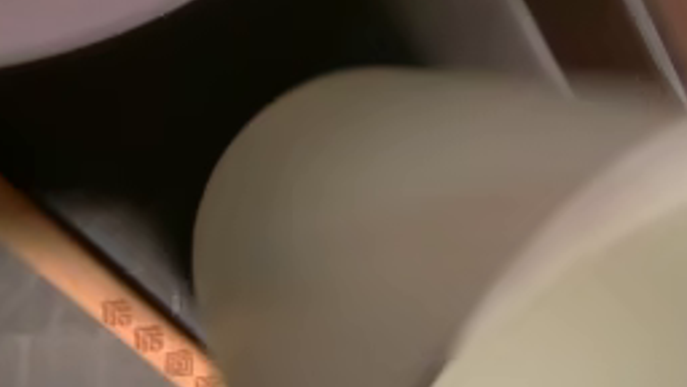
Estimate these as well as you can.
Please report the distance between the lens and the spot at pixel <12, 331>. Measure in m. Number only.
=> 0.133
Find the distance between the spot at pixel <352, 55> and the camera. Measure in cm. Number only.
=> 14.4
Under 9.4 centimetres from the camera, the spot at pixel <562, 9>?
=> Nope.
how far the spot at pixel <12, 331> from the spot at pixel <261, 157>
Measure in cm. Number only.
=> 4.8
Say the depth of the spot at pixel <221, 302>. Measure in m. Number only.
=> 0.130
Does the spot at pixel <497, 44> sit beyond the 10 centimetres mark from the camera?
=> Yep.
